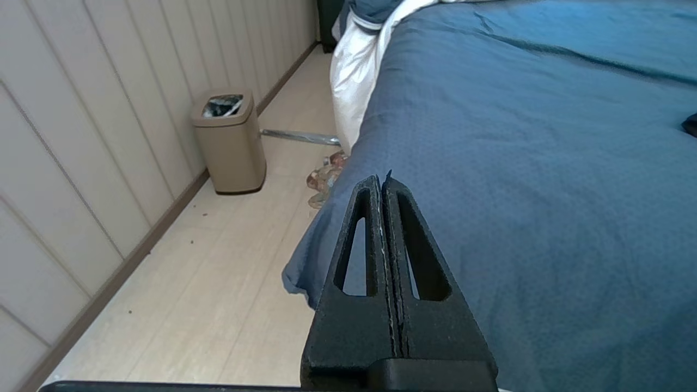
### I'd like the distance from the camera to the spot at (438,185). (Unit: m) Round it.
0.33 meters.

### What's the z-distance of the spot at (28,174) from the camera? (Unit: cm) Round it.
62 centimeters.

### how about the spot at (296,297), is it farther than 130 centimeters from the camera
No.

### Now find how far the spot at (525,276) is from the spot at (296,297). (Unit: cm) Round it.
57 centimeters.

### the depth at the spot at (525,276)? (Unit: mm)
311 millimeters.

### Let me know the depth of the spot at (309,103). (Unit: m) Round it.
1.47 meters.

